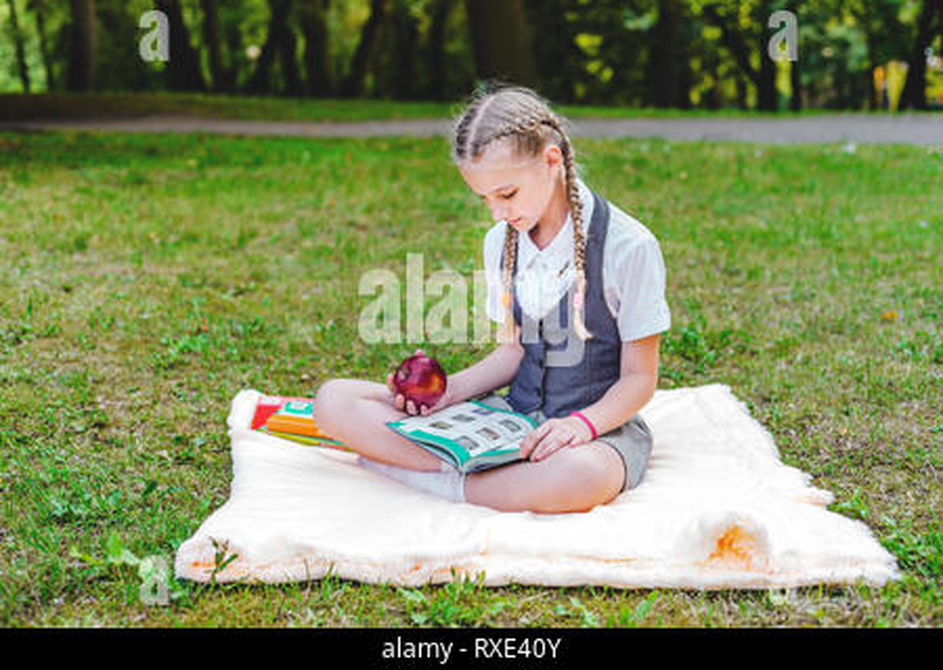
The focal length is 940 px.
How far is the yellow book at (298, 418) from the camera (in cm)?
356.8
